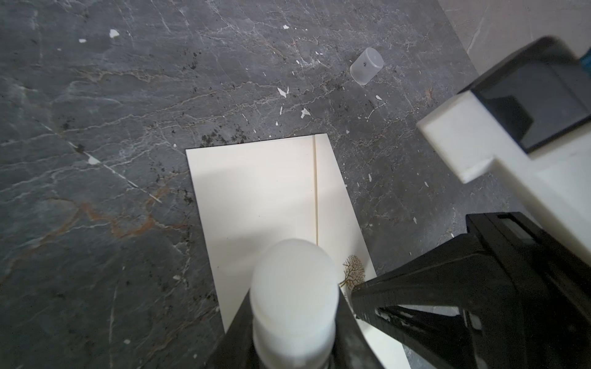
Q: hey which is further back, pixel (400, 216) or pixel (461, 266)
A: Pixel (400, 216)
Q: camera to pixel (77, 232) distance pls
A: 92 mm
Q: Where along the depth axis is pixel (244, 142), counting from the camera?
A: 143 mm
Q: please estimate depth for pixel (223, 108)
A: 143 mm
Q: i need the depth for pixel (143, 352)
A: 89 mm
Q: What's the depth of pixel (116, 172) in this frame?
A: 105 mm
